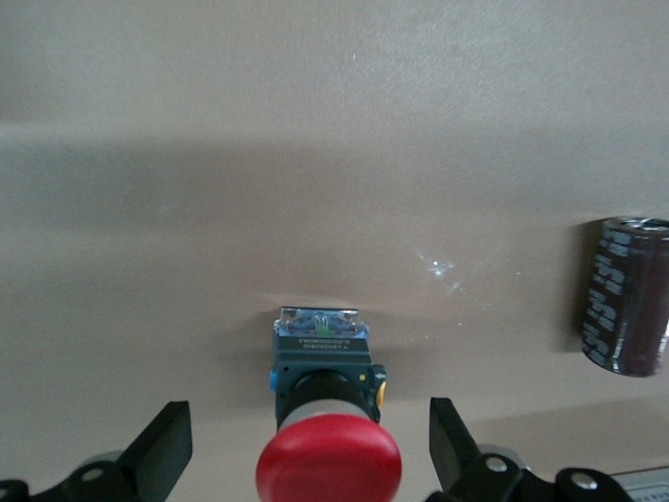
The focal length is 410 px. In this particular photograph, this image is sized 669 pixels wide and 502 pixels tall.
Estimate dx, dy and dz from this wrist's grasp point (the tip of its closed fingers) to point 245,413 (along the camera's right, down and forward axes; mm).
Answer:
(-32, 9, 19)

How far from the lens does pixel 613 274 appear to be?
0.535ft

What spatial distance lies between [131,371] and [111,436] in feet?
0.12

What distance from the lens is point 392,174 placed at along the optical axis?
15.6cm

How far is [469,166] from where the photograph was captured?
0.16 metres

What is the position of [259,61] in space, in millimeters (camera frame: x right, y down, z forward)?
(-27, -67, 139)

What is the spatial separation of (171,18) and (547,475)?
0.883ft

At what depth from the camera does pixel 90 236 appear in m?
0.15

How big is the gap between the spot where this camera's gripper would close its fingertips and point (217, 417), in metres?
0.05

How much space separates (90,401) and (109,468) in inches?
3.22

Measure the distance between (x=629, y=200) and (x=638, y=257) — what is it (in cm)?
2.9

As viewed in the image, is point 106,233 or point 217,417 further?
point 217,417

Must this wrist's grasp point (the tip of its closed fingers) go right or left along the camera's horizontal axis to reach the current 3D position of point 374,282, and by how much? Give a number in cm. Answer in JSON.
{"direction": "right", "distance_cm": 2.6}

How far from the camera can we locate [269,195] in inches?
6.04

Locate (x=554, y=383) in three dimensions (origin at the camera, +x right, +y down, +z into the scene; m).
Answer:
(0.105, 0.062, 0.195)

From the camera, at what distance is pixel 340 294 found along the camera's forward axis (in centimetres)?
16.9

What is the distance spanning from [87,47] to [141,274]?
80 mm

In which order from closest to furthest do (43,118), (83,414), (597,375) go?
1. (43,118)
2. (83,414)
3. (597,375)

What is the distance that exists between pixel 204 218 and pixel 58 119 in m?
0.06

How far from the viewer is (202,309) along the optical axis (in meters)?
0.17

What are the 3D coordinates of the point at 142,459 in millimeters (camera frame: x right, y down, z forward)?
(-56, 58, 114)

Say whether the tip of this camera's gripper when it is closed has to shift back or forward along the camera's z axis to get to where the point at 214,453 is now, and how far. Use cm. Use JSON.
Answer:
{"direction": "forward", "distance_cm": 2.4}

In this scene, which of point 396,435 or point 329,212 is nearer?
point 329,212

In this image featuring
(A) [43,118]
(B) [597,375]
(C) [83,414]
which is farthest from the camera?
(B) [597,375]

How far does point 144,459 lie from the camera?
0.12 metres

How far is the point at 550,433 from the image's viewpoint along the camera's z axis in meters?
0.20
